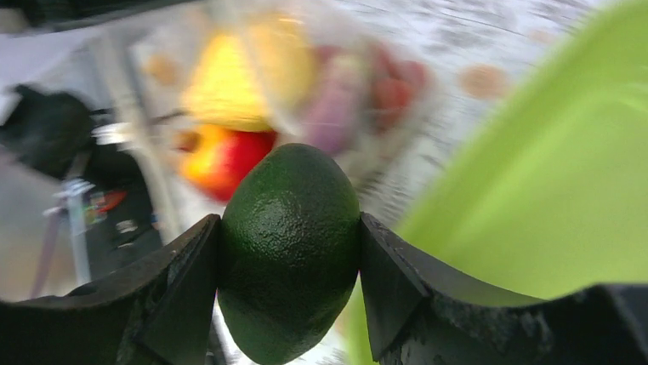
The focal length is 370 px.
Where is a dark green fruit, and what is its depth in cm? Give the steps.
Pixel: (288, 255)
Endpoints: (218, 253), (359, 257)
Size in pixels = √((359 − 218)² + (257 − 253)²) = 141 px
True size ≈ 4.9 cm
Depth = focal length × true size / size in pixels = 370 × 4.9 / 141 = 12.9 cm
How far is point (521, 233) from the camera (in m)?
0.29
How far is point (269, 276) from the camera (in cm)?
11.8
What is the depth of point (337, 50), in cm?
23.5
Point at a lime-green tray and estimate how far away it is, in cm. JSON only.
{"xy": [531, 214], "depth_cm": 29.1}
